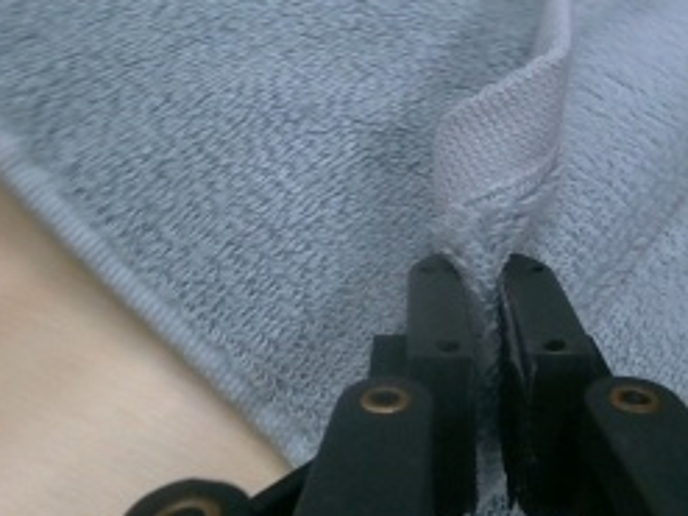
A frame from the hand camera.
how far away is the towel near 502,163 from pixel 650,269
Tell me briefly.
The vector from pixel 650,269 to the towel near 502,163 has a length of 0.070 m.
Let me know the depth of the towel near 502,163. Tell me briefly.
The towel near 502,163 sits 0.116 m from the camera.
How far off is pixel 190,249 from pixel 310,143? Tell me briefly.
Measured in 3D, the distance from pixel 310,143 to pixel 190,249 is 0.043 m.
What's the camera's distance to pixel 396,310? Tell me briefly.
Pixel 396,310 lies at roughly 0.126 m from the camera.
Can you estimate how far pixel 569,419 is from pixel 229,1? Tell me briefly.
From pixel 229,1 to pixel 569,419 it is 0.147 m.
